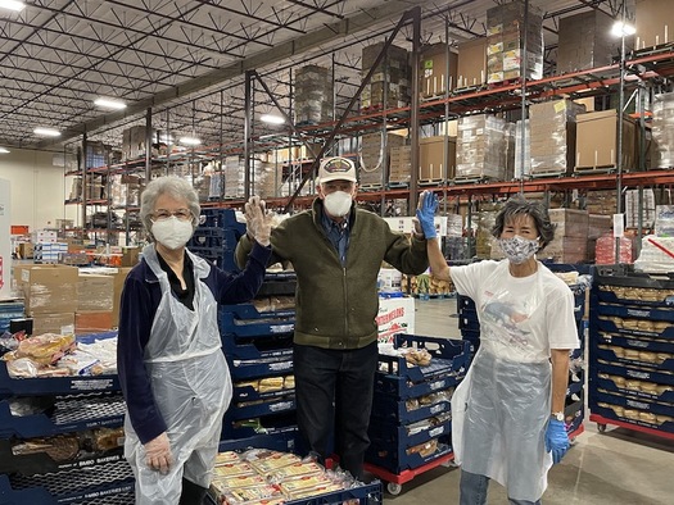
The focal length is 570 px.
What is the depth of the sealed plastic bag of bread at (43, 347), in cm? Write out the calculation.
Edge pixels: (15, 349), (70, 349)
True size ≈ 27.8 cm
Size in the image = 70 - 15 = 55 px
Depth = focal length * true size / size in the image = 570 * 27.8 / 55 = 288.1 cm
